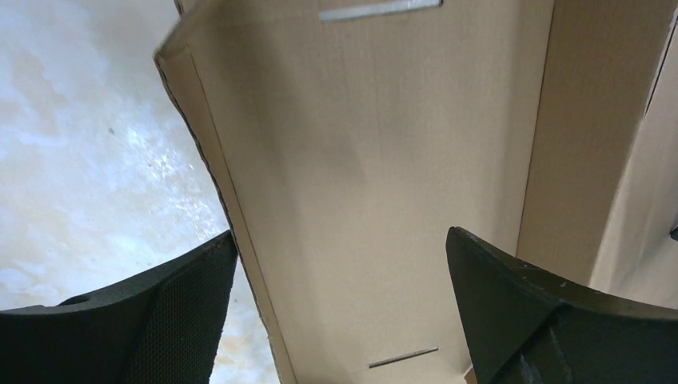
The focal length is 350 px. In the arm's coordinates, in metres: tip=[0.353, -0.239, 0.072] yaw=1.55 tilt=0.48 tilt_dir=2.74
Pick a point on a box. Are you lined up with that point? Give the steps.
Box: pixel (360, 118)
Going straight down, the gripper lands at: (328, 190)
Offset right in the image ≈ 0.017 m
Offset up in the image ≈ 0.041 m
Image right, in the arm's axes = (cos(yaw), sin(yaw)) = (cos(1.55), sin(1.55)) = (0.021, 1.000)
Image up, in the arm's axes = (-sin(yaw), cos(yaw)) = (-1.000, 0.021)
Move = offset right * image right + offset up * image up = 0.017 * (0.021, 1.000) + 0.041 * (-1.000, 0.021) = (-0.041, 0.018) m
New position = tip + move = (0.353, -0.239) + (-0.041, 0.018) = (0.312, -0.221) m
Length of the move = sqrt((-0.041)^2 + 0.018^2) = 0.045 m
Lined up (within 0.02 m)? 0.045 >= 0.02, so no
